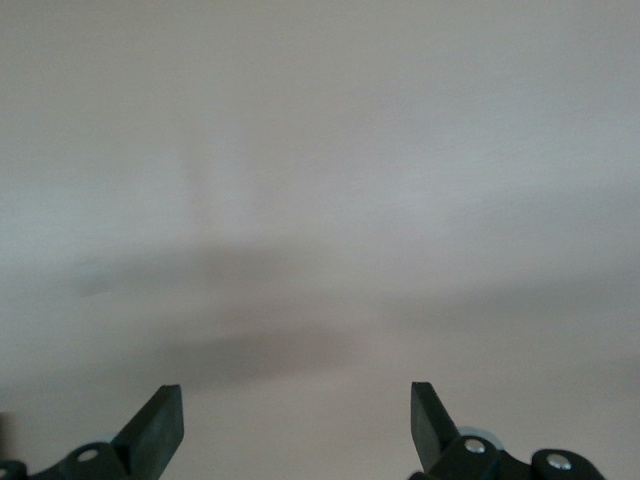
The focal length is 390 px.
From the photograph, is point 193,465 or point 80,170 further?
point 193,465

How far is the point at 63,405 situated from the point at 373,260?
0.286m

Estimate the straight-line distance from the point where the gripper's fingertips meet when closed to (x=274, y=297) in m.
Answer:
0.162

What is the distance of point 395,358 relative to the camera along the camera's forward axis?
332 mm

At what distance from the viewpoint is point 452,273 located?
32.8 cm

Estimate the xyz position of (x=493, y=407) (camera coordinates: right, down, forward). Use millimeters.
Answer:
(150, 144, 340)

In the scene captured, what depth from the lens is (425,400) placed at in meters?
0.132

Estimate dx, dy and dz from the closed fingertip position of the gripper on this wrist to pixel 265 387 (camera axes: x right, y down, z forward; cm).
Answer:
(-3.9, 5.9, 16.4)

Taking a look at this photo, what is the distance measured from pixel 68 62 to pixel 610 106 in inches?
17.39

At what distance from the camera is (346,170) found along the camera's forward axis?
316 mm

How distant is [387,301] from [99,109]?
0.278 metres

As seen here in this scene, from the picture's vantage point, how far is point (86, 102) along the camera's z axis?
301 mm

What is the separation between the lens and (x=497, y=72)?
1.036 feet

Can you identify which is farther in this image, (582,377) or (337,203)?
(582,377)

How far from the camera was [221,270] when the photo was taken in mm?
318

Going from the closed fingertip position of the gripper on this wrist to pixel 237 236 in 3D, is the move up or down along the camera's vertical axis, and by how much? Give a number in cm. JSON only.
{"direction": "up", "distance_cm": 6.9}

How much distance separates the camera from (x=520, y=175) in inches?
12.75

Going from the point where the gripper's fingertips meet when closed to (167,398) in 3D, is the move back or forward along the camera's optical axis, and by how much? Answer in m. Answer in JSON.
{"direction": "back", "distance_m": 0.028}

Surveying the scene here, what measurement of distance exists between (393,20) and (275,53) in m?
0.098

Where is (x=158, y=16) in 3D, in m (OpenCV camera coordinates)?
(-0.128, -0.177, 0.299)

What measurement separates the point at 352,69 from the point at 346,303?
7.50 inches

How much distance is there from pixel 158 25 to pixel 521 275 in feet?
1.179

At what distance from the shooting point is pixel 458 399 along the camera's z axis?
1.107ft

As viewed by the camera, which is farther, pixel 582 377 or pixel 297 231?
pixel 582 377

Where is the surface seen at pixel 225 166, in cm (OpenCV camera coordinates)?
(-7.8, -6.3, 31.1)
